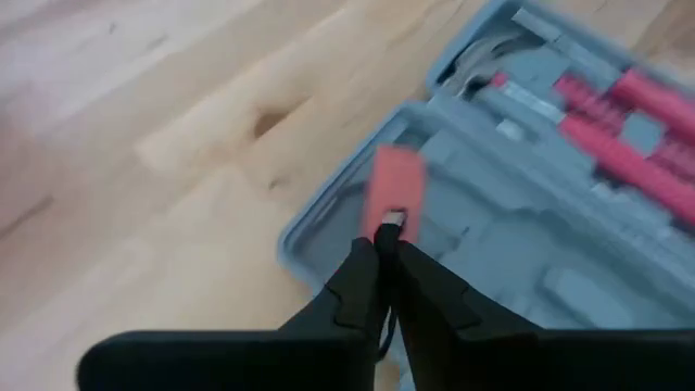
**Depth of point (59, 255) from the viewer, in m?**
about 0.183 m

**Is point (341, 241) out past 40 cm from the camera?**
no

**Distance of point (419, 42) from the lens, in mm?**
about 266 mm

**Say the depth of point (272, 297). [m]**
about 0.187 m

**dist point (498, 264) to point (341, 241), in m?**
about 0.090 m

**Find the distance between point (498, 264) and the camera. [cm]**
about 19.8 cm

